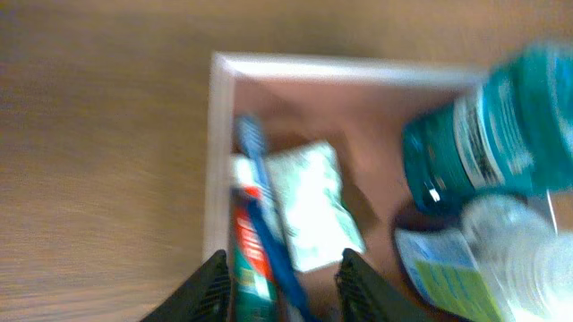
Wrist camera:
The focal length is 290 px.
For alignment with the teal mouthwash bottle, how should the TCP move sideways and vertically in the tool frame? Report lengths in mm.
Right by 116 mm / up by 9 mm

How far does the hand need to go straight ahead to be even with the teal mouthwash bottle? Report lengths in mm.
About 81 mm

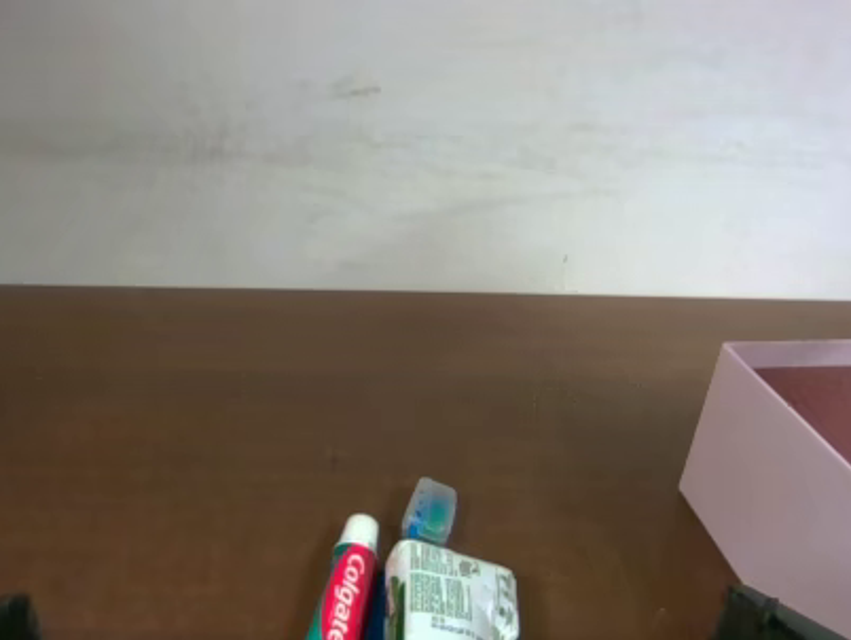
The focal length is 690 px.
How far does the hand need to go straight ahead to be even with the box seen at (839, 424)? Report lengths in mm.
About 250 mm

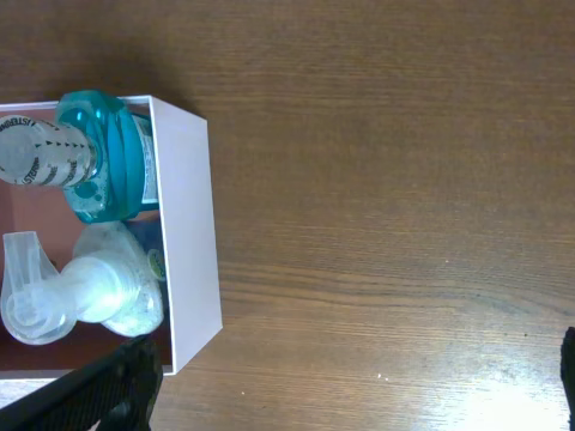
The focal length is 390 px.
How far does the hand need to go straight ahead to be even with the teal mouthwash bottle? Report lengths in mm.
About 122 mm

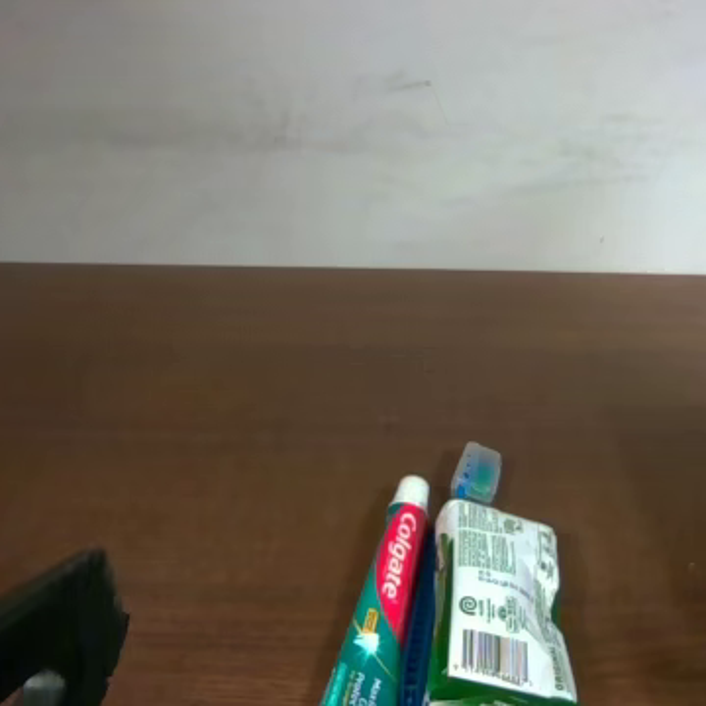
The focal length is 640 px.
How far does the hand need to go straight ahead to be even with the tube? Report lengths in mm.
About 113 mm

